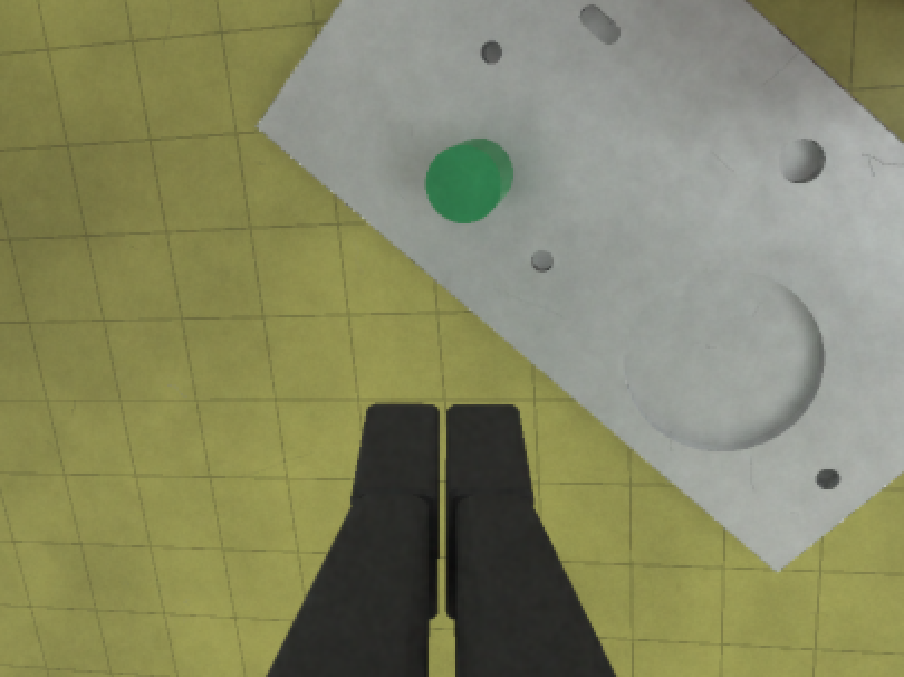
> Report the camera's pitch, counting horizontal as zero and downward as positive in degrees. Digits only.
69
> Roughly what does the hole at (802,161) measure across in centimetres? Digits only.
1
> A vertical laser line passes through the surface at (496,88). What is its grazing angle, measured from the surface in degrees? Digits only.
90
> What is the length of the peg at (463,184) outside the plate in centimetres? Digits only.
2
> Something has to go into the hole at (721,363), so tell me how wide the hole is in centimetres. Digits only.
4
